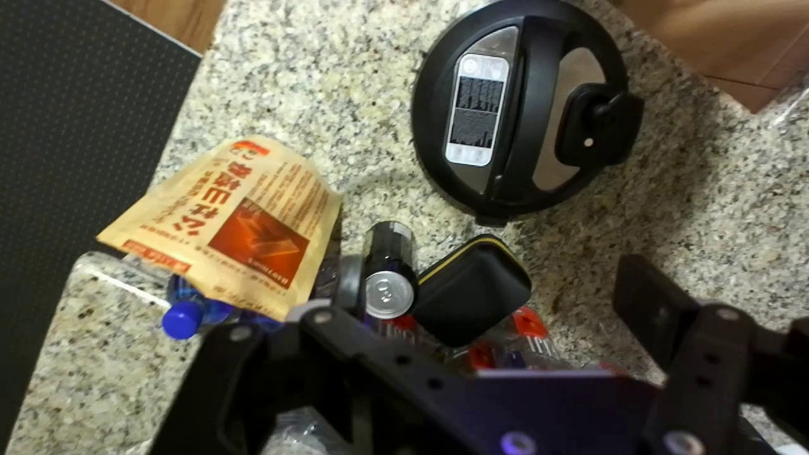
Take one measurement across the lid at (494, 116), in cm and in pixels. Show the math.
Physical size ≈ 22.0 cm
Endpoints: (416, 154), (622, 56)
Size in the image = √((622 − 416)² + (154 − 56)²) = 228 px
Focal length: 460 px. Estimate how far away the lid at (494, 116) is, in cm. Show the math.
Distance from the camera = focal length × physical size ÷ size in the image = 460 × 22.0 ÷ 228 = 44.4 cm
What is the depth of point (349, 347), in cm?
10.3
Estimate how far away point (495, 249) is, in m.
0.543
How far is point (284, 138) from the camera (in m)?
0.520
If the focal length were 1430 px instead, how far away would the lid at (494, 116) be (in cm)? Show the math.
Distance from the camera = focal length × physical size ÷ size in the image = 1430 × 22.0 ÷ 228 = 138.0 cm
